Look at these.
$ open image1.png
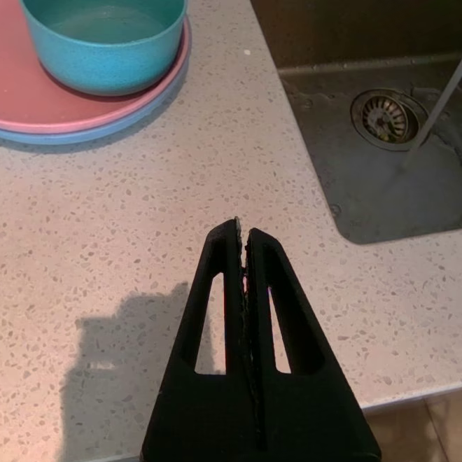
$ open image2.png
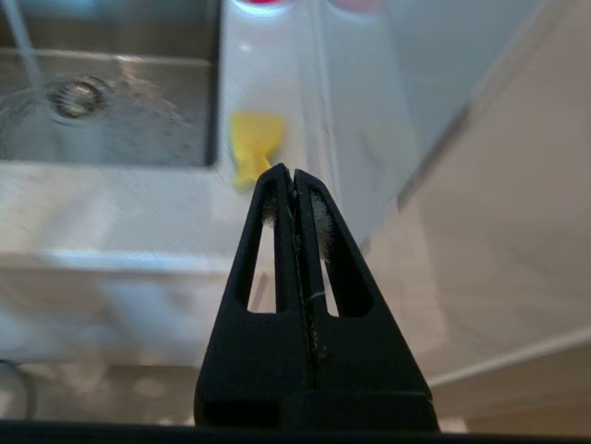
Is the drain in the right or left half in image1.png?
right

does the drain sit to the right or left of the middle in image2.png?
left

